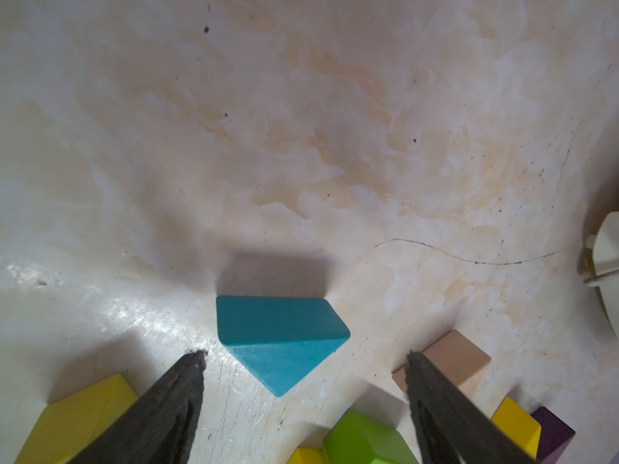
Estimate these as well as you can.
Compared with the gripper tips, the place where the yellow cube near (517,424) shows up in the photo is lower.
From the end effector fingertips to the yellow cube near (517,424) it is 0.270 meters.
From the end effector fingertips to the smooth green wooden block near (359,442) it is 0.103 meters.
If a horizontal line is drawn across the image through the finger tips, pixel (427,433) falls below it.
